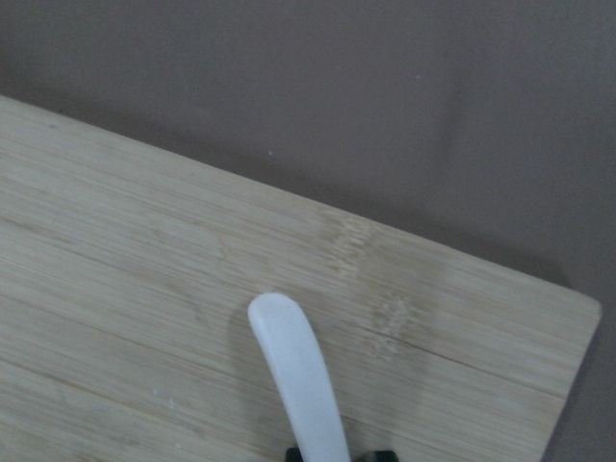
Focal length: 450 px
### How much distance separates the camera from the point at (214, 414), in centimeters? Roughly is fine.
About 15 cm.

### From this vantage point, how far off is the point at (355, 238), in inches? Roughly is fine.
About 6 in.

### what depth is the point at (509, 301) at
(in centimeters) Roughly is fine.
About 15 cm.

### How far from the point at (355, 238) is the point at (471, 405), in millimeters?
About 69 mm.

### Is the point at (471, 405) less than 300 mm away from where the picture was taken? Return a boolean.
True

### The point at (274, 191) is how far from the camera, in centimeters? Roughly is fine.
About 15 cm.

